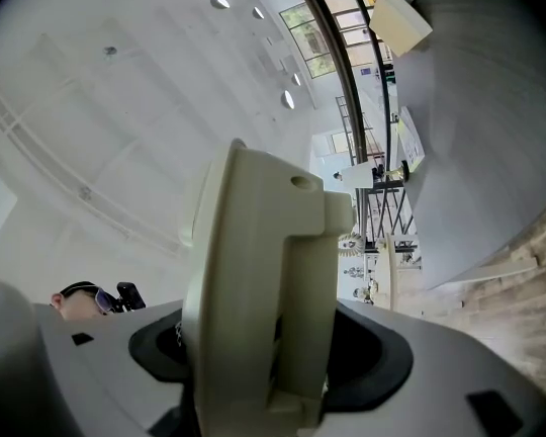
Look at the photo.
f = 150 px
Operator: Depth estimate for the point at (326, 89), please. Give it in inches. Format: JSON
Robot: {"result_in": 207.2}
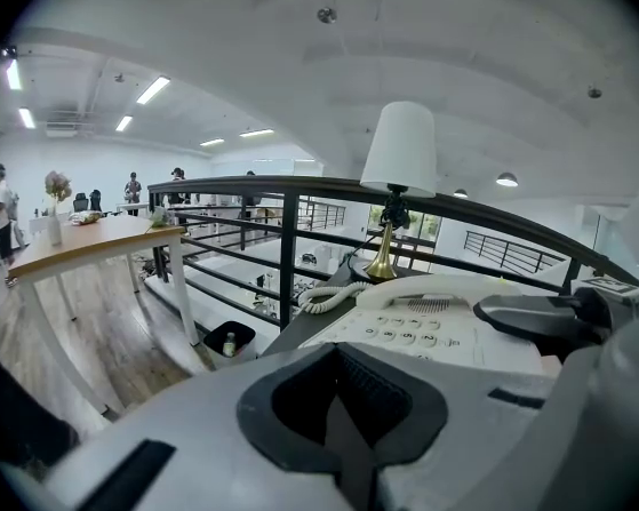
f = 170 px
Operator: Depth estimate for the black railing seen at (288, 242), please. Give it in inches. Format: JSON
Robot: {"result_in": 30.6}
